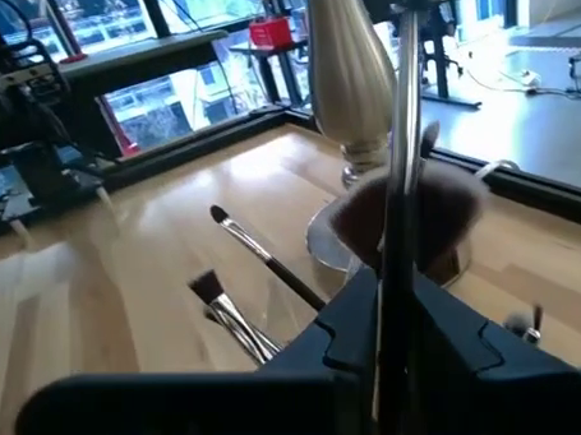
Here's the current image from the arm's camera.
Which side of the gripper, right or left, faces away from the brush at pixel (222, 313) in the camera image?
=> right
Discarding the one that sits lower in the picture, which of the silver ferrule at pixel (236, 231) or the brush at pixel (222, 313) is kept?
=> the silver ferrule
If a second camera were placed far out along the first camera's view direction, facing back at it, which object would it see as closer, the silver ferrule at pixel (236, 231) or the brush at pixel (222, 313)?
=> the silver ferrule
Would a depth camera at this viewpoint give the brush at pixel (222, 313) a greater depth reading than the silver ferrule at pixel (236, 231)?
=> no
